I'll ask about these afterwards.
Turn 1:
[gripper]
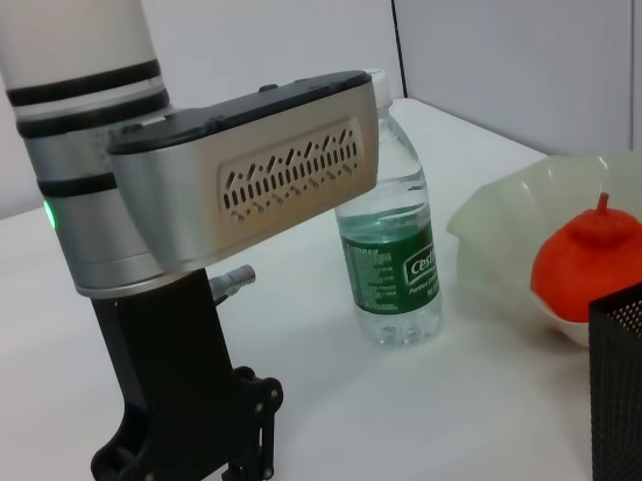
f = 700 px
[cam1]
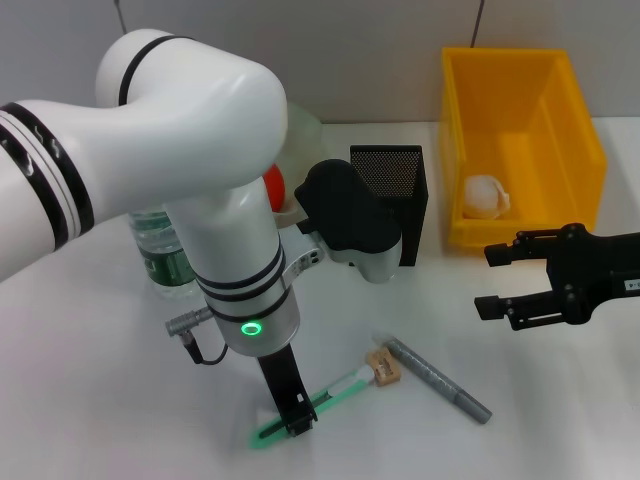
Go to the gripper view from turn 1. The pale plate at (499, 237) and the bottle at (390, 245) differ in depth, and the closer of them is the bottle.
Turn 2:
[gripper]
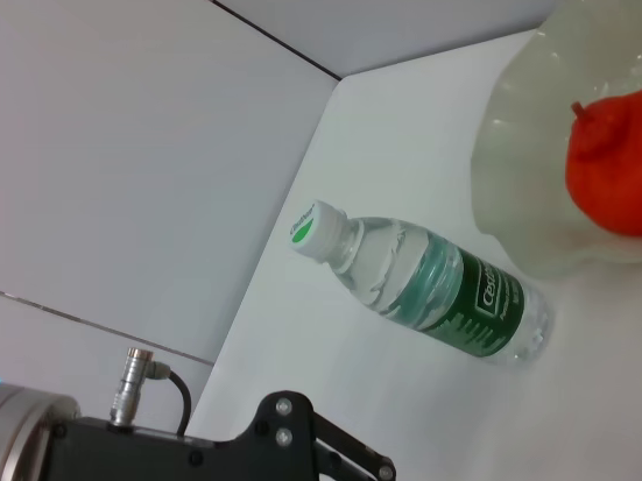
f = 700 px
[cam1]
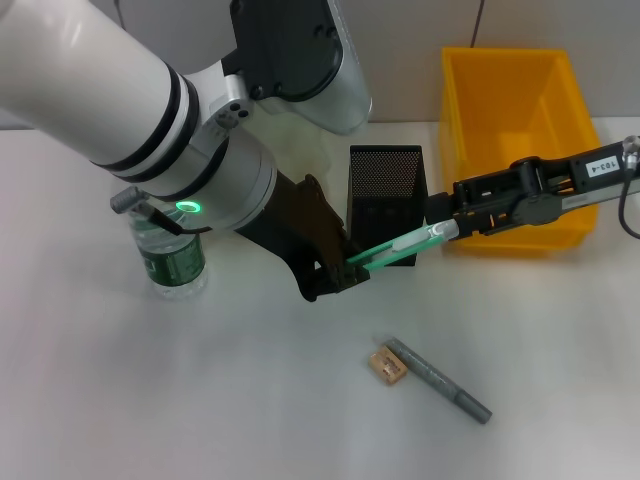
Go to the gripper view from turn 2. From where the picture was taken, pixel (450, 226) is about 58.6 centimetres away.
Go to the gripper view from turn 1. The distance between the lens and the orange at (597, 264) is 42.0 centimetres.
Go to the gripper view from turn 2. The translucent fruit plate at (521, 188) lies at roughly 47.8 centimetres from the camera.
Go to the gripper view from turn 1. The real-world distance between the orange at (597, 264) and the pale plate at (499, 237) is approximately 9.5 centimetres.
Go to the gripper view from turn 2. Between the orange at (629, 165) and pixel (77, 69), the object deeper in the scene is pixel (77, 69).
